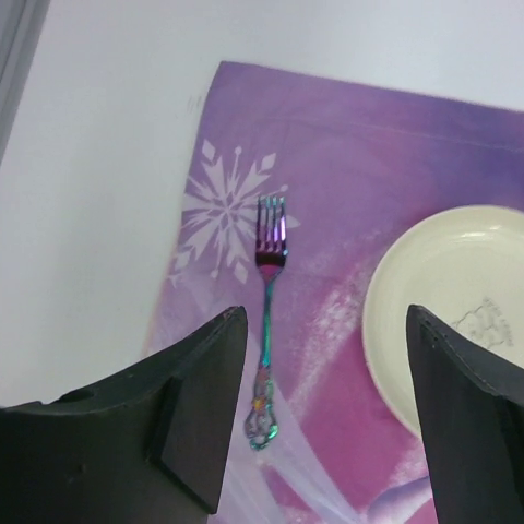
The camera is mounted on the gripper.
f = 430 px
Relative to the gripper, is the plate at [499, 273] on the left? No
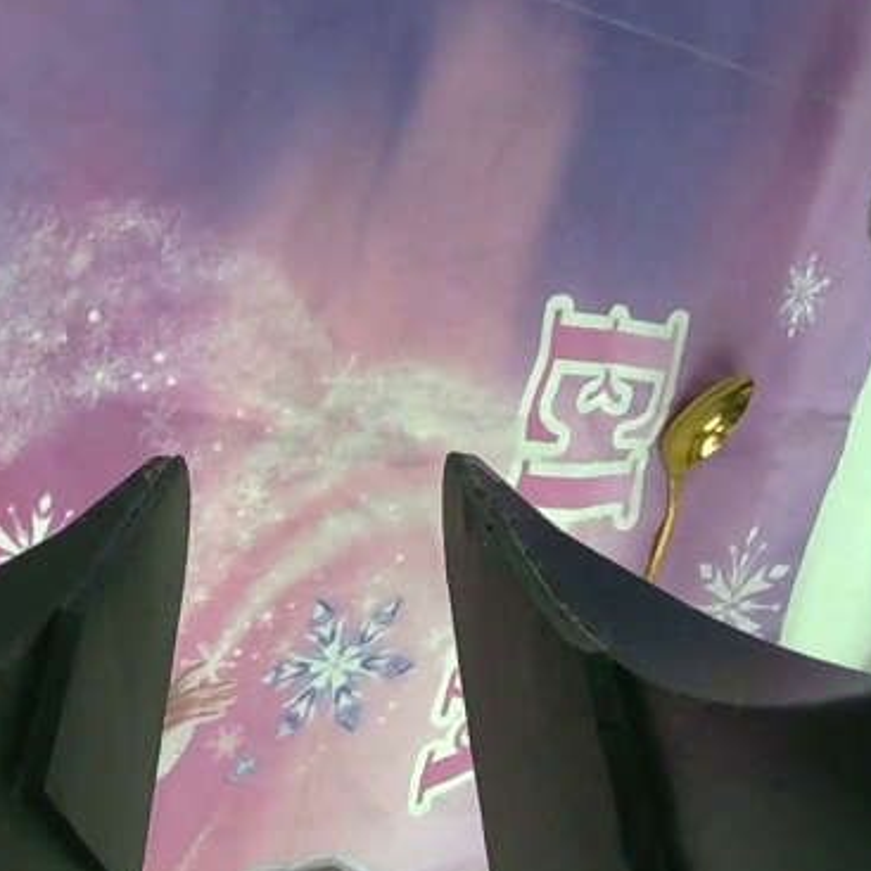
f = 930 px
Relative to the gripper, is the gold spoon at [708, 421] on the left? No
